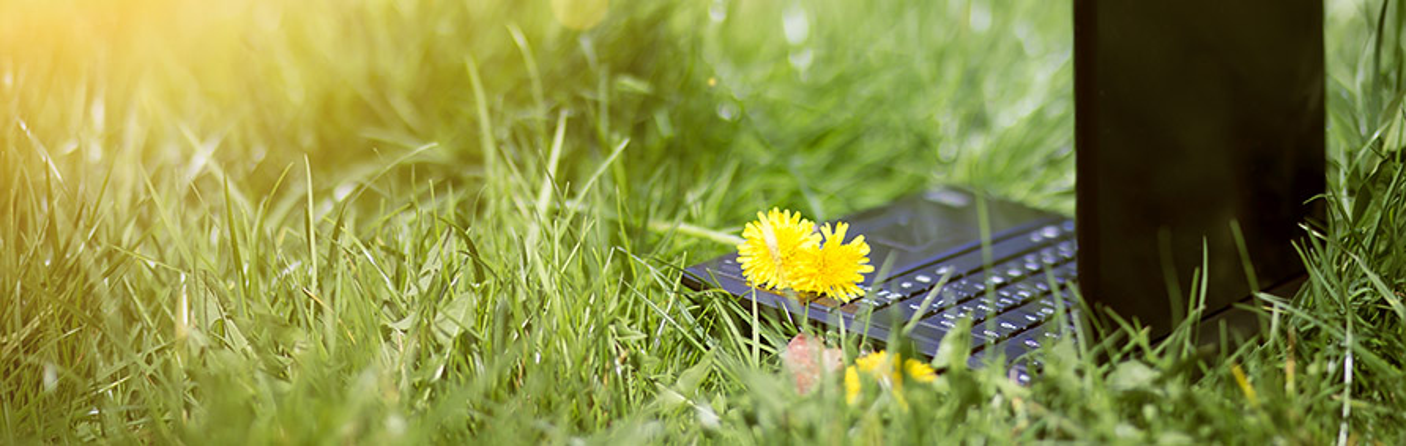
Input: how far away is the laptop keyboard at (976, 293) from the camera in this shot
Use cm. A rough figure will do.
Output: 110 centimeters
